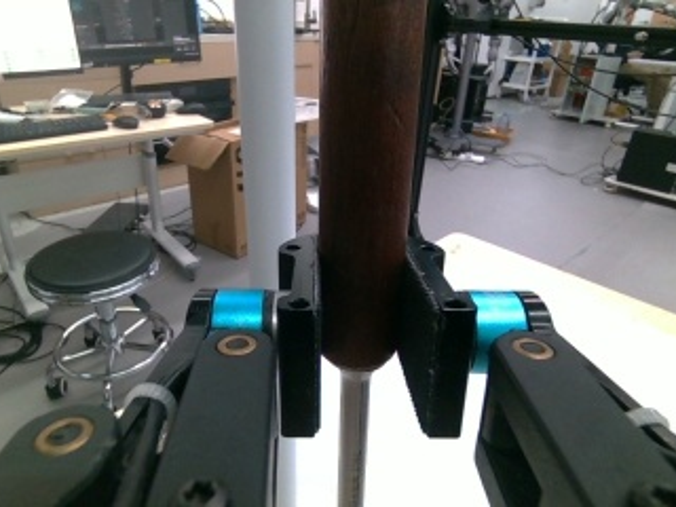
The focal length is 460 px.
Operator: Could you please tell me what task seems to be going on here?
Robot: The gripper is holding a tool or utensil upright above a pale table.
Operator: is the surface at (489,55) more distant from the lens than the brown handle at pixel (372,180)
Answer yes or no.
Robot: Yes
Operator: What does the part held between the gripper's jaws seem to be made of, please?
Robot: Dark brown wood
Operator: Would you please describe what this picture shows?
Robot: A black gripper with shiny blue parts holds a dark brown handle with a thin metal shaft above a pale table, in a room with a round stool, a desk with a monitor, and a cardboard box.
